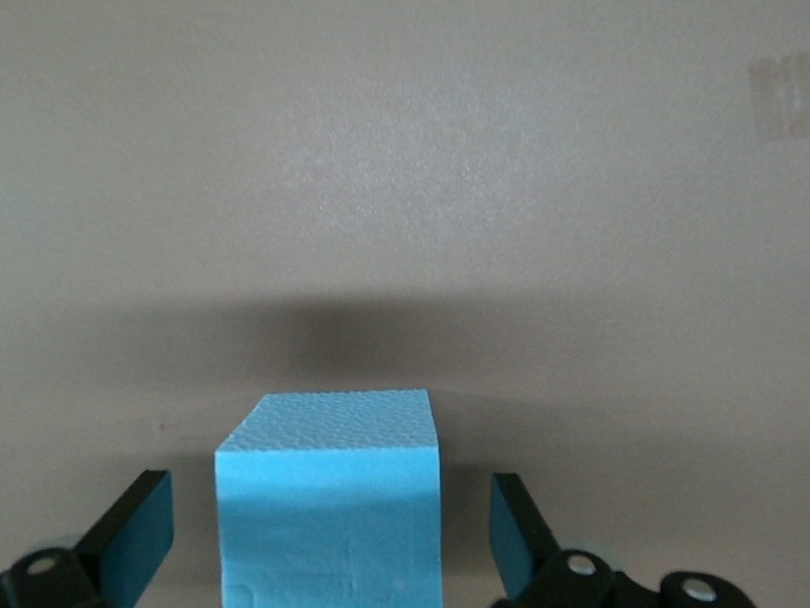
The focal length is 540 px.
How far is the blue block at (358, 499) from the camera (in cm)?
12.8
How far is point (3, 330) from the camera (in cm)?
18.9
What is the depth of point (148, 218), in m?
0.184
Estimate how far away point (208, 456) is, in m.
0.189
